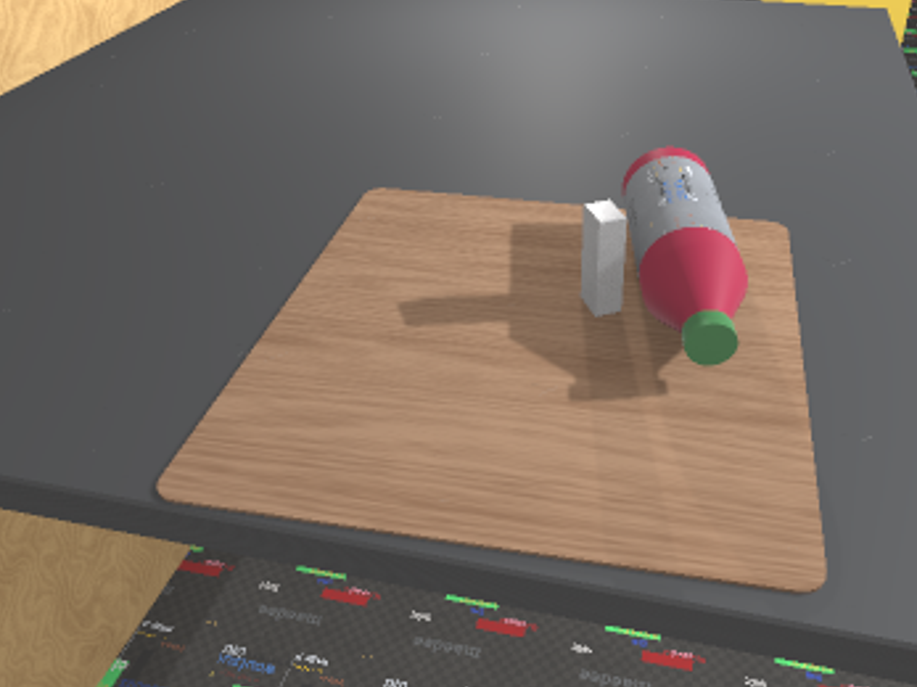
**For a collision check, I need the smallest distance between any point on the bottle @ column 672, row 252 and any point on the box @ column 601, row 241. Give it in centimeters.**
0.9 centimeters

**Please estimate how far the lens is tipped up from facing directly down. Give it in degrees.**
52°

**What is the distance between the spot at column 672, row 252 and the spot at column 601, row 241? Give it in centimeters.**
4.4 centimeters

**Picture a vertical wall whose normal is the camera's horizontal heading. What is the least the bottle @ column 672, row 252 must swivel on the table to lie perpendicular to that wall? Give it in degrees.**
6°

